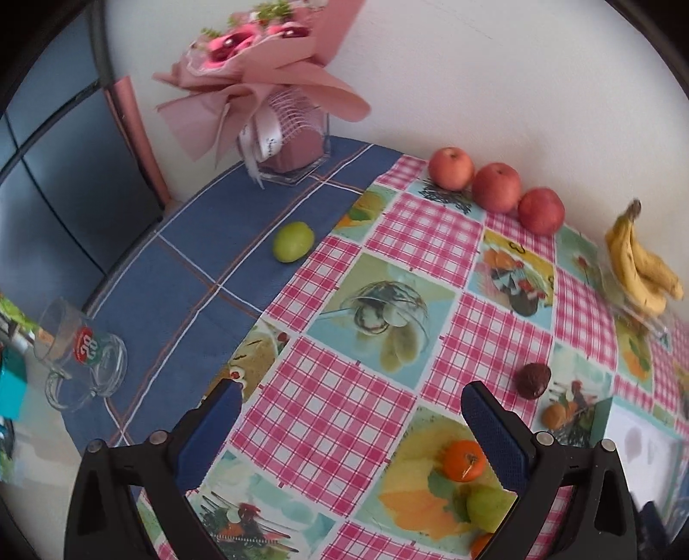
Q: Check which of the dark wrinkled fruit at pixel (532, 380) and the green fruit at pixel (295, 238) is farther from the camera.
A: the green fruit
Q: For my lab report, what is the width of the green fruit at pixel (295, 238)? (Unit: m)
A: 0.049 m
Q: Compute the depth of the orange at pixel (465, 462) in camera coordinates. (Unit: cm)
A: 15.9 cm
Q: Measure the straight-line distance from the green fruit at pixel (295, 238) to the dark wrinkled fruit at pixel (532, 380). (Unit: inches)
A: 10.8 in
